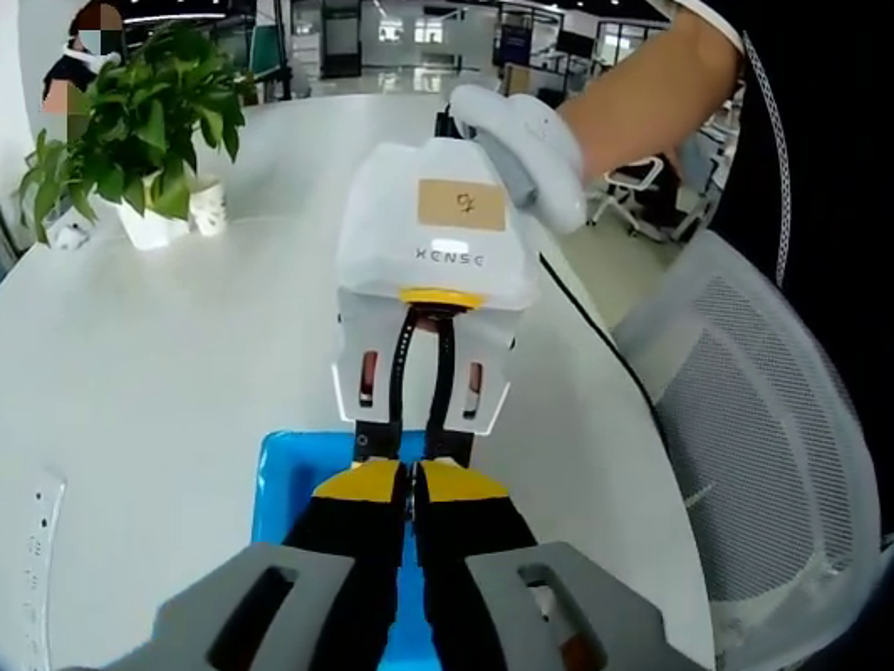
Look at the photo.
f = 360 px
In the frame, is the tan label to the right or to the left of the blue container at pixel column 297, row 460?
[A] right
[B] left
[A] right
To bring the tan label over to the blue container at pixel column 297, row 460, does the robot need to move it down or up in the image?
[A] up
[B] down
[B] down
Destination is the blue container at pixel column 297, row 460. Moving the tan label there: closer to the camera or farther from the camera?
[A] farther
[B] closer
[A] farther
